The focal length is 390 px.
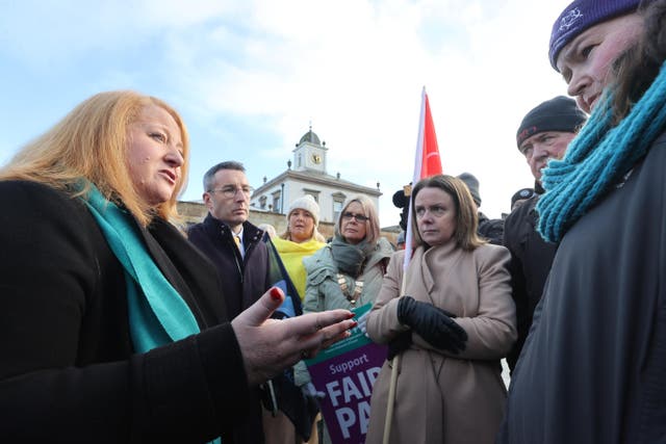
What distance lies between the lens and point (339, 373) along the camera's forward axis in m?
3.01

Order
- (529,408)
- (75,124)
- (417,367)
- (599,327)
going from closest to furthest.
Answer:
(599,327) → (529,408) → (75,124) → (417,367)

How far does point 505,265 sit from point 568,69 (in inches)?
51.0

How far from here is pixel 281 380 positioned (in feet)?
9.58

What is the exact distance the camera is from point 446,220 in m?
2.54

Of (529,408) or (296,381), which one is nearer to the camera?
(529,408)

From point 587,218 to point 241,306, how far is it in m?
2.57

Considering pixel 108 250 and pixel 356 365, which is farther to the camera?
pixel 356 365

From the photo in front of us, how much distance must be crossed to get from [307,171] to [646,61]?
45.7 metres

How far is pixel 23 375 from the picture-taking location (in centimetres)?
81

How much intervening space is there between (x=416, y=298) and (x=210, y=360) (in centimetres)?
158

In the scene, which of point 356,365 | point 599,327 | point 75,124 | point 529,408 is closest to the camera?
point 599,327

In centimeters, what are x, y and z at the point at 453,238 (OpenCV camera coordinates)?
(79, 11, 255)

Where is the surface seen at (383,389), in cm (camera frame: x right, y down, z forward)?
(30, 98, 227)

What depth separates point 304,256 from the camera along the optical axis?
418cm

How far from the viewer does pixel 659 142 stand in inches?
30.8

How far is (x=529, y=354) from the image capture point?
3.56 ft

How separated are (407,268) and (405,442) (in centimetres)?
106

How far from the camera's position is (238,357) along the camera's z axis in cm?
99

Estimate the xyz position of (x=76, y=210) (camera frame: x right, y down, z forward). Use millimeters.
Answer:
(-699, -31, 1051)

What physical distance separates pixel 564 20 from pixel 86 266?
163cm

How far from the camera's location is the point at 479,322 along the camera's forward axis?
80.4 inches

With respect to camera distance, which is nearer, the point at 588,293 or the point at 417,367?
the point at 588,293
